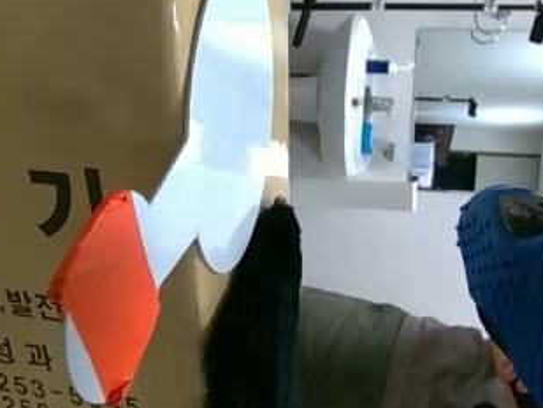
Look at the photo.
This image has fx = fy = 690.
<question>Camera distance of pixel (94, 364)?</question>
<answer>It's 9 centimetres away.</answer>
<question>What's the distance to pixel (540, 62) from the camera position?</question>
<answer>I'd say 229 centimetres.</answer>
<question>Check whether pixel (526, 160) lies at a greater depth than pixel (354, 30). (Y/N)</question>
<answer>Y</answer>
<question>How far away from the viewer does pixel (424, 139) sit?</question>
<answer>Somewhere near 241 centimetres.</answer>
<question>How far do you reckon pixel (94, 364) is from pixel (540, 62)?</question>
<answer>Somewhere around 243 centimetres.</answer>
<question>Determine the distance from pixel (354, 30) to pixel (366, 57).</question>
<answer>The distance is about 18 centimetres.</answer>
